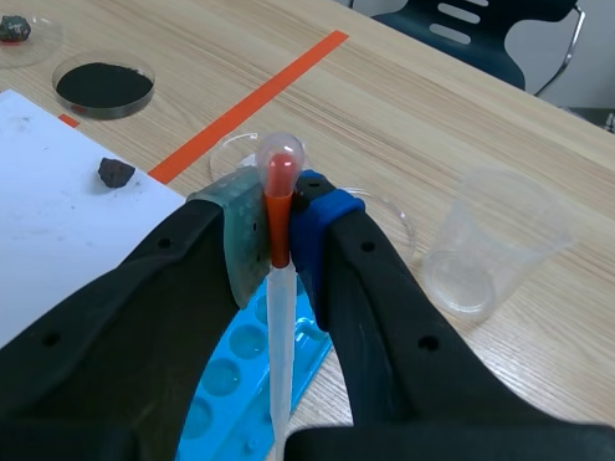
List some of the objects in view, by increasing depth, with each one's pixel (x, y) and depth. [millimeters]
- clear petri dish: [455, 278]; 346 mm
- clear plastic cup: [502, 225]; 353 mm
- black rock: [116, 174]; 376 mm
- clear petri dish: [393, 221]; 419 mm
- clear petri dish: [235, 152]; 436 mm
- clear petri dish: [98, 83]; 455 mm

